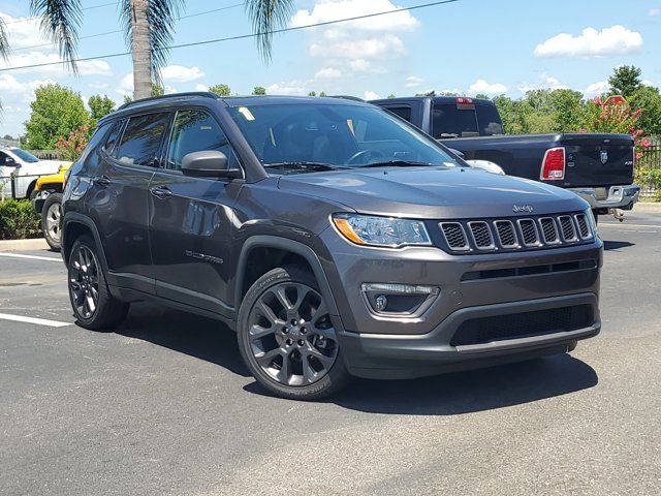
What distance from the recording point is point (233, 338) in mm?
6898

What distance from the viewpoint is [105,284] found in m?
6.93

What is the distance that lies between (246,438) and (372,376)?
753 millimetres

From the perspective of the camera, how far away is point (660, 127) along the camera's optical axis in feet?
251

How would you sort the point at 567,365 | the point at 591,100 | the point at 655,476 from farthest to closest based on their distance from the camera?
1. the point at 591,100
2. the point at 567,365
3. the point at 655,476

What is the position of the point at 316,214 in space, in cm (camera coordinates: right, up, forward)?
(-8, 18, 487)

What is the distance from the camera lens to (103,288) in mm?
6953

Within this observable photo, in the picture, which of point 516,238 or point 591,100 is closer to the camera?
point 516,238

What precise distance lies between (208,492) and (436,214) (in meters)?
1.81

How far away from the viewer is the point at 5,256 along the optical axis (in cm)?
1362

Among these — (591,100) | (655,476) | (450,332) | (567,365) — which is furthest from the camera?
(591,100)

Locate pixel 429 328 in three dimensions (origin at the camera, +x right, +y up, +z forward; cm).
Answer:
(51, -41, 456)

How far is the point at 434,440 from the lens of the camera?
4.34m

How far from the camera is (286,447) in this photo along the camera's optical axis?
431 cm

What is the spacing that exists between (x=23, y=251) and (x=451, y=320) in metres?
11.4

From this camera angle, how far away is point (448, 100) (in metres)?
12.9

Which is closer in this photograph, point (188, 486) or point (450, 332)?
point (188, 486)

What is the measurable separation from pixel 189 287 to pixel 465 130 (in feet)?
26.9

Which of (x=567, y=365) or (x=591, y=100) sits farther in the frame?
(x=591, y=100)

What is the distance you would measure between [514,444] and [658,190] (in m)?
19.8

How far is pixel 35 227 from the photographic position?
15.6 metres

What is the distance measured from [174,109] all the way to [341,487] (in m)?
3.56

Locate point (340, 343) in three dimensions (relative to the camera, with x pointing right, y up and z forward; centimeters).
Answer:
(5, -51, 476)
